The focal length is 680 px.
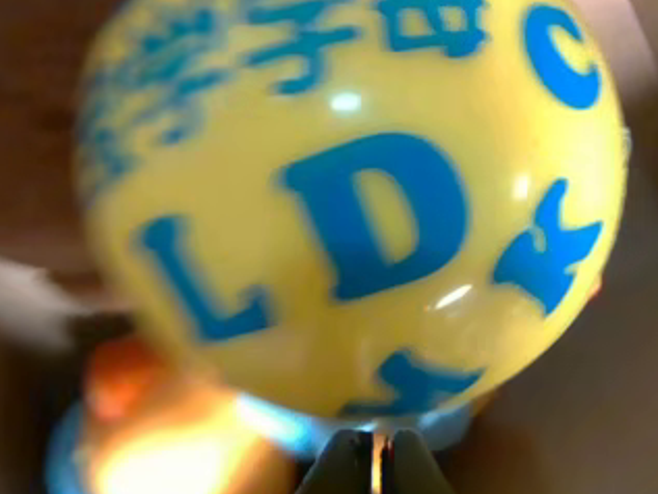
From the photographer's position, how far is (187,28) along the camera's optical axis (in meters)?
0.06

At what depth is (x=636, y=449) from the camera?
129 mm

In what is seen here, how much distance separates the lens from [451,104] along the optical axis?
0.06m

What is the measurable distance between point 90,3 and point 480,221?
6.3 cm

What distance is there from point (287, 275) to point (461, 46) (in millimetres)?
27

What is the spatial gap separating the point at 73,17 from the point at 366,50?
0.05 metres

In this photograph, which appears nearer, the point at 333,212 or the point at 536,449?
the point at 333,212

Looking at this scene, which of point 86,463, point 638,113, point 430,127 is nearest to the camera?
point 430,127

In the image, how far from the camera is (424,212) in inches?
2.40

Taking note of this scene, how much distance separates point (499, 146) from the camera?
0.203ft

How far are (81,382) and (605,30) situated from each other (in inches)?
6.39

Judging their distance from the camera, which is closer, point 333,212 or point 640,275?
point 333,212

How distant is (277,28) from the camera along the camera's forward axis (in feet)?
0.20

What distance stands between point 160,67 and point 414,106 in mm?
25

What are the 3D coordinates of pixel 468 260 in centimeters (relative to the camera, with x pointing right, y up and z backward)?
(1.3, -0.1, -6.3)

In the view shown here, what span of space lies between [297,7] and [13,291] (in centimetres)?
13.7

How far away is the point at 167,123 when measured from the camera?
0.06 meters

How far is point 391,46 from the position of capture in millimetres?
61

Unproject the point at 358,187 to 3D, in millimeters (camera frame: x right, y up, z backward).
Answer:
(3, 5, -60)

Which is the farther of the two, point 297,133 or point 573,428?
point 573,428

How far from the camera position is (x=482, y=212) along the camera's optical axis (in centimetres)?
6.2

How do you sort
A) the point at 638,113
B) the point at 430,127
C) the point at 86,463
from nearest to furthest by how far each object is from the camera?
the point at 430,127
the point at 86,463
the point at 638,113

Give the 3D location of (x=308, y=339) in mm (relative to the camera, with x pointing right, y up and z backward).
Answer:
(-2, -9, -65)
